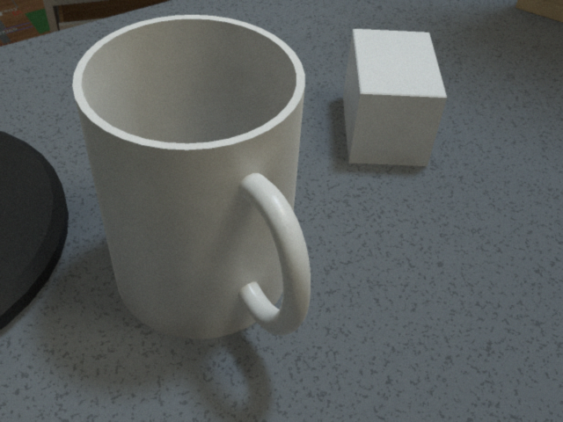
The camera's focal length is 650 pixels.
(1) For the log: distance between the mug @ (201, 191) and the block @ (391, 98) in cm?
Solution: 15.4
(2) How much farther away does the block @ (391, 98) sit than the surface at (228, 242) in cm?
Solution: 9.4
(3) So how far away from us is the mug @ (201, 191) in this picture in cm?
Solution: 22.1
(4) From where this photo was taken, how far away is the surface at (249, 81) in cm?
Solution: 27.7
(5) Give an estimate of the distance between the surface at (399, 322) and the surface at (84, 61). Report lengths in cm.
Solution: 17.6
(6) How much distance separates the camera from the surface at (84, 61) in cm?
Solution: 23.8
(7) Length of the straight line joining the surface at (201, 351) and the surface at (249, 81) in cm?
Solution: 11.9
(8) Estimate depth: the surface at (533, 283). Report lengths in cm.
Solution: 31.9
